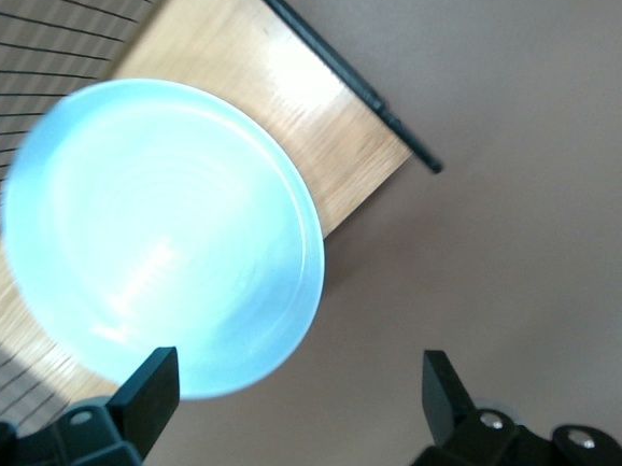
### my fingertips and the plate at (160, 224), less than 60 mm apart? (Y/N)
N

